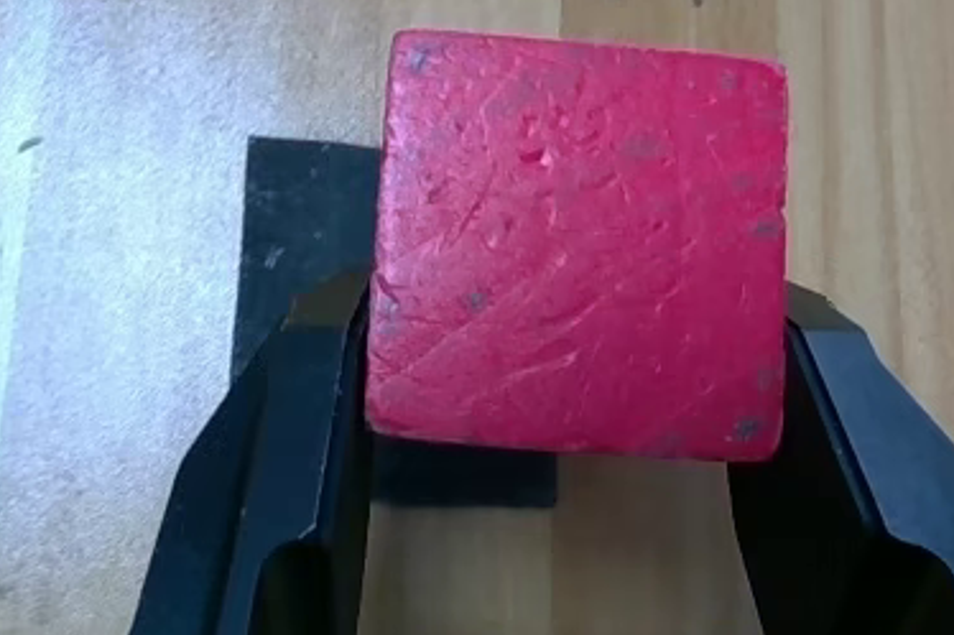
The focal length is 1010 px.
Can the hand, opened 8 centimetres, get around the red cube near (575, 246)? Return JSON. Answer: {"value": true}
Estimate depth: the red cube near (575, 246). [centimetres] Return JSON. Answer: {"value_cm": 10.0}
